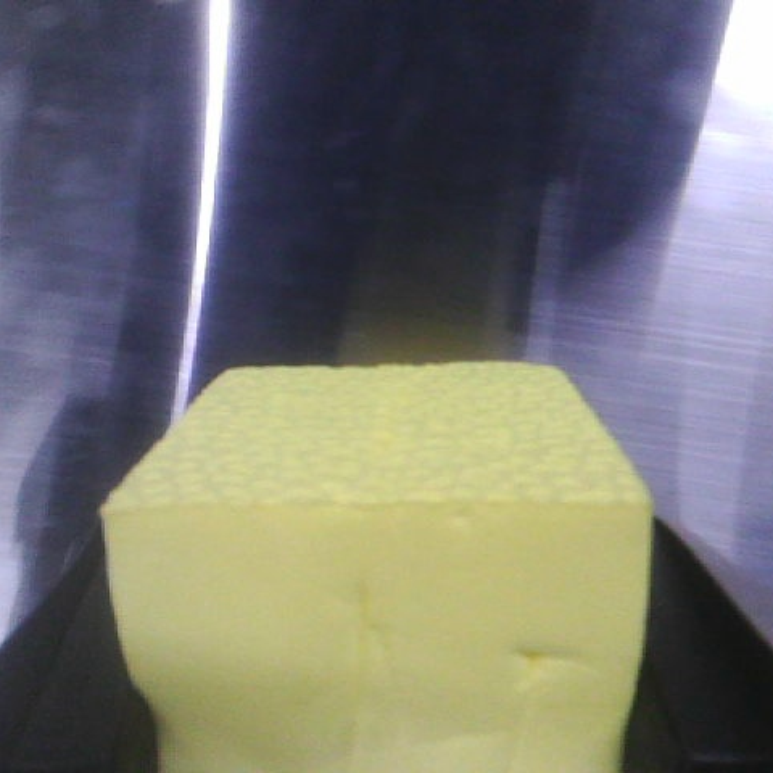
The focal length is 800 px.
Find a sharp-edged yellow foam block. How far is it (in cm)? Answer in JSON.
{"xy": [379, 570], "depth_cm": 7.5}
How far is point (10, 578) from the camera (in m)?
0.190
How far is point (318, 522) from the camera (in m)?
0.075
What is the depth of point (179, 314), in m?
0.188
